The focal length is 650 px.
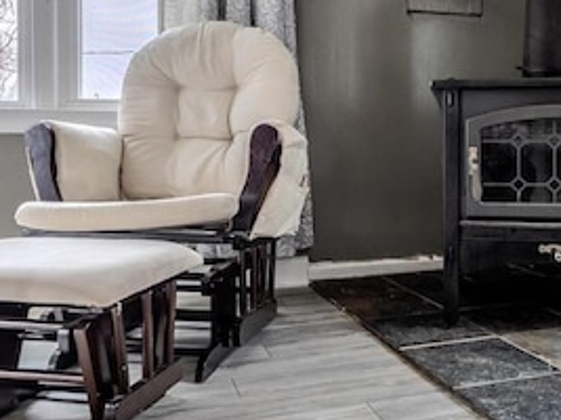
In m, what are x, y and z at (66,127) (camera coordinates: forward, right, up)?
(2.12, -0.66, 0.27)

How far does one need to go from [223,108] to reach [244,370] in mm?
930

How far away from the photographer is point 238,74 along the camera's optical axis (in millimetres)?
2282

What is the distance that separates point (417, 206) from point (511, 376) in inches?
55.8

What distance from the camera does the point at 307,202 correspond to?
9.25 feet

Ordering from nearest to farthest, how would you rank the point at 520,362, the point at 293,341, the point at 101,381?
the point at 101,381, the point at 520,362, the point at 293,341

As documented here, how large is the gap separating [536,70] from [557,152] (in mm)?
379

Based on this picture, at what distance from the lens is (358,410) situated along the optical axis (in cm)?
157

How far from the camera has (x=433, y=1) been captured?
116 inches

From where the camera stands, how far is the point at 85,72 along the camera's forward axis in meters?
2.78

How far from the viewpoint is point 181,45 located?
233 cm

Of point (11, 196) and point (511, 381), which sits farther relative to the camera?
point (11, 196)

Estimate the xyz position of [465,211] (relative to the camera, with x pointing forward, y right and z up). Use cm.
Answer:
(215, 63, 0)

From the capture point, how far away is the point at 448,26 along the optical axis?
2989 millimetres

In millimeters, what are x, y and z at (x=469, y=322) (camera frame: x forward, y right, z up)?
(2223, 655, -381)

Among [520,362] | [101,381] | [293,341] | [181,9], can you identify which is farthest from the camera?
[181,9]

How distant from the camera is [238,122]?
88.5 inches

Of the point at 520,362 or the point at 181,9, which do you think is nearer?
the point at 520,362

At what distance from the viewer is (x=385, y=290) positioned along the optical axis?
8.86 feet

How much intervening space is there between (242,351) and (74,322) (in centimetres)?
72

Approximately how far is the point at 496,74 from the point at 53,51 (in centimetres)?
199

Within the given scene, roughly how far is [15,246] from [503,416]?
46.3 inches

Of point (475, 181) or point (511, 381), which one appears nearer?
point (511, 381)
